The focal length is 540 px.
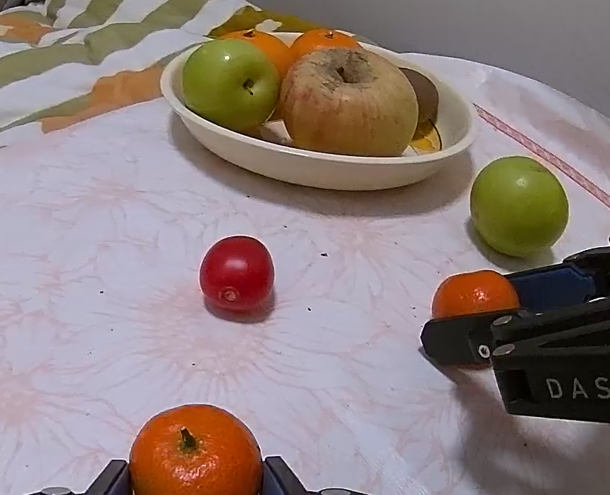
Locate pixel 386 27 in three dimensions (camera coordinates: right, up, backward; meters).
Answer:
(0.198, 0.498, -1.142)

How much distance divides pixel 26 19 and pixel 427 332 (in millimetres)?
1158

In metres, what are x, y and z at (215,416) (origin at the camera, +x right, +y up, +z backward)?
(-0.024, -0.045, -0.138)

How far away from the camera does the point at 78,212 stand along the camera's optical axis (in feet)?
0.855

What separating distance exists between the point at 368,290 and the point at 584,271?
0.097 metres

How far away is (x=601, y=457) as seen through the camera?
190 mm

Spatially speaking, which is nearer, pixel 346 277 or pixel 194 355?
pixel 194 355

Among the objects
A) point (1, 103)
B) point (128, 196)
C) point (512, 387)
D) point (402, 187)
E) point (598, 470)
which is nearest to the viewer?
point (512, 387)

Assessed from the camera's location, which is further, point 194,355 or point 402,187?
point 402,187

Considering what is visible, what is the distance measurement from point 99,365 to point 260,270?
0.240 ft

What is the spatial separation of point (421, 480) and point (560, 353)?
0.258ft

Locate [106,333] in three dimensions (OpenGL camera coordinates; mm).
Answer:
(-79, -33, -203)

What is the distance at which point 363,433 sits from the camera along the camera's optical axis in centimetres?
18.5

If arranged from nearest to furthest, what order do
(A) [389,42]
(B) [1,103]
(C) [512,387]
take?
(C) [512,387], (B) [1,103], (A) [389,42]

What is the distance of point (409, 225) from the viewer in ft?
0.936

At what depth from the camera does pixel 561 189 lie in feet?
0.851

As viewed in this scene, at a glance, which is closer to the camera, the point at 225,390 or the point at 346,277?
the point at 225,390

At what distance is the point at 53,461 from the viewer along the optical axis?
15.7 cm

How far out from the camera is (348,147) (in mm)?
266

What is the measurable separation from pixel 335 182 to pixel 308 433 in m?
0.137

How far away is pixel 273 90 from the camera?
283 mm

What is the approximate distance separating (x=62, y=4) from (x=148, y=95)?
561 mm

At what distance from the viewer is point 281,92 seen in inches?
11.01
